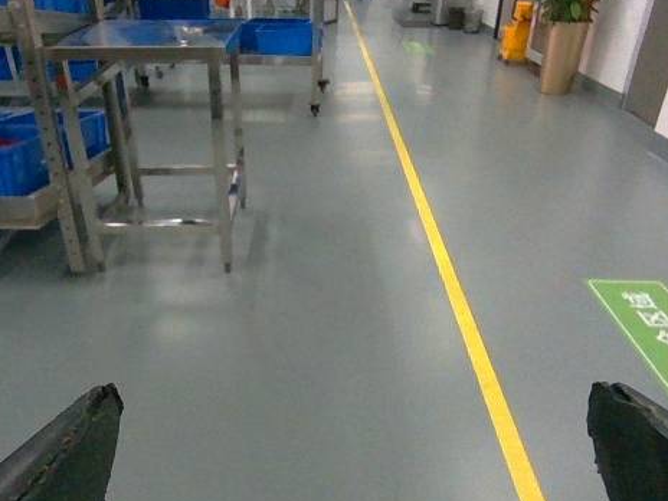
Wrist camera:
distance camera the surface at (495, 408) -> About 1.52m.
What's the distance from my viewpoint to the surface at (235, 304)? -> About 1.91m.
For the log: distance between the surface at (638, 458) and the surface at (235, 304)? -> About 1.87m.
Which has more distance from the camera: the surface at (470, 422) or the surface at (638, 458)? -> The surface at (470, 422).
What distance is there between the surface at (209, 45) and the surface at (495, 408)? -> About 1.32m.
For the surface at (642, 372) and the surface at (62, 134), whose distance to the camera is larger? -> The surface at (62, 134).
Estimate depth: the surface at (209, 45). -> About 1.74m.
